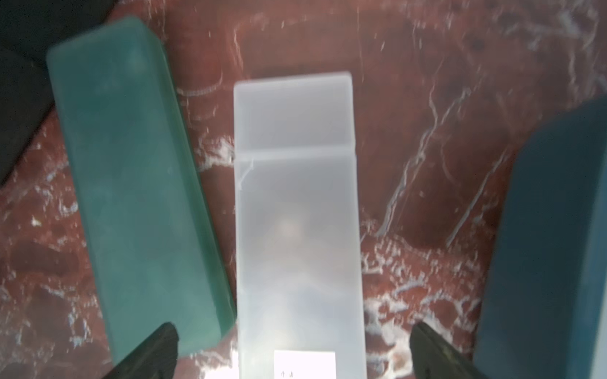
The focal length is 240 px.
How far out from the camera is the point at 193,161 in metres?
0.165

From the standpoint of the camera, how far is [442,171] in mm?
163

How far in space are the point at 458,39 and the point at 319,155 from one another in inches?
4.98

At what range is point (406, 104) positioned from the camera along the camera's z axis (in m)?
0.168

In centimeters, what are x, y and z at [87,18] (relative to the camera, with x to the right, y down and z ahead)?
(-15.2, -11.2, 16.6)

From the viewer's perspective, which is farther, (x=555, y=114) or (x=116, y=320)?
(x=555, y=114)

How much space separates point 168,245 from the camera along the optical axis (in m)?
0.138

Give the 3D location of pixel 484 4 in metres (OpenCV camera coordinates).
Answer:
(0.120, -0.115, 0.173)

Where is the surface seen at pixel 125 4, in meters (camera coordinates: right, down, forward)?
(-0.136, -0.131, 0.183)

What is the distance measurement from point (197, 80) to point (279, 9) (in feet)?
0.248

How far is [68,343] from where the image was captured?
0.525ft

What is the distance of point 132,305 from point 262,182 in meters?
0.101

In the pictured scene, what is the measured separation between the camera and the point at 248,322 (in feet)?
0.446

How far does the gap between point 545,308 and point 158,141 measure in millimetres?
200

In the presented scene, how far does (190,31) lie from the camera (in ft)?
0.586

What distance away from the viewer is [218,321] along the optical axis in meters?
0.135

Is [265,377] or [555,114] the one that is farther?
[555,114]

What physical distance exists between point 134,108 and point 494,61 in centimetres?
23.2

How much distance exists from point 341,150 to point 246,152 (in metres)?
0.052

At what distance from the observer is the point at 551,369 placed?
8.9cm

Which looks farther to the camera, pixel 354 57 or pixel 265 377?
pixel 354 57
